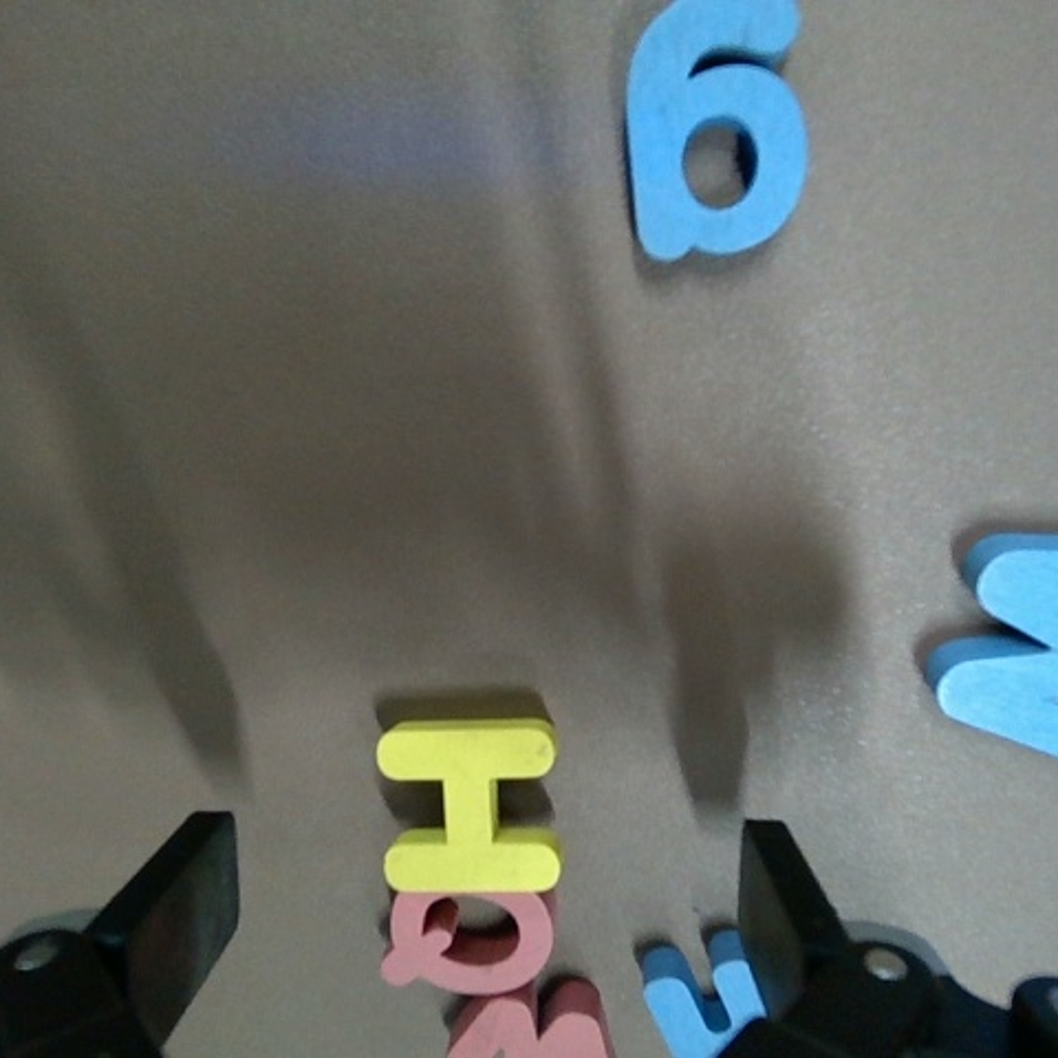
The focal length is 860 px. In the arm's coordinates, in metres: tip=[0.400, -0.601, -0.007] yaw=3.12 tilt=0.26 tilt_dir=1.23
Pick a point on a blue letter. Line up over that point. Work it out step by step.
Blue letter: at (1050, 585)
Where the gripper would land: (491, 861)
Gap right in the image ≈ 0.090 m
Gap up in the image ≈ 0.062 m
Image right, in the arm's axes = (cos(yaw), sin(yaw)) = (cos(3.12), sin(3.12)) = (-1.000, 0.022)
Image up, in the arm's axes = (-sin(yaw), cos(yaw)) = (-0.022, -1.000)
Move = gap right × image right + gap up × image up = 0.090 × (-1.000, 0.022) + 0.062 × (-0.022, -1.000) = (-0.091, -0.060) m
New position = tip + move = (0.400, -0.601) + (-0.091, -0.060) = (0.309, -0.661) m
Distance to move = √((-0.091)² + (-0.060)²) = 0.109 m
Lined up to begin with (within 0.02 m)? 0.109 ≥ 0.02, so no
